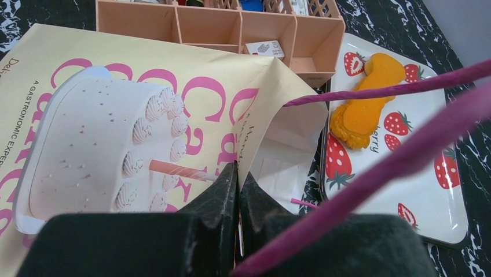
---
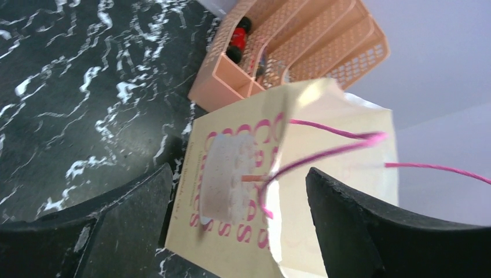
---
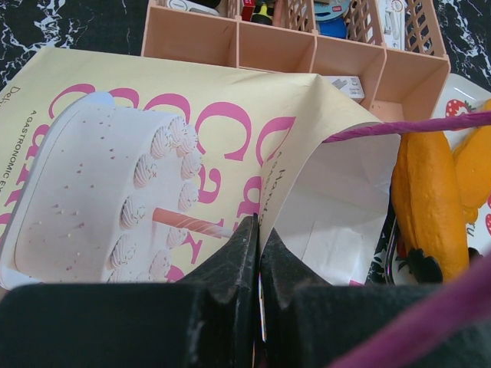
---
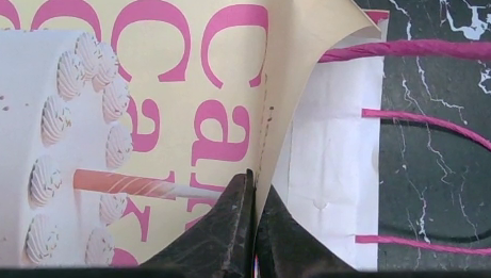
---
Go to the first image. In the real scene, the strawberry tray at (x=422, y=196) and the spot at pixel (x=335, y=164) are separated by 0.17m, point to point.
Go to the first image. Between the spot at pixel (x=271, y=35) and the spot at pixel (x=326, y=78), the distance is 0.11m.
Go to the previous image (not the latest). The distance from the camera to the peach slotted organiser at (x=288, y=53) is 0.35m.
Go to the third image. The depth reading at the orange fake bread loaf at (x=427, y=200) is 0.33m.
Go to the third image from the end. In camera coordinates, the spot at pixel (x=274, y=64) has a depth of 0.68m.
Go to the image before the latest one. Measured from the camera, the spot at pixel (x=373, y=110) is 0.42m away.
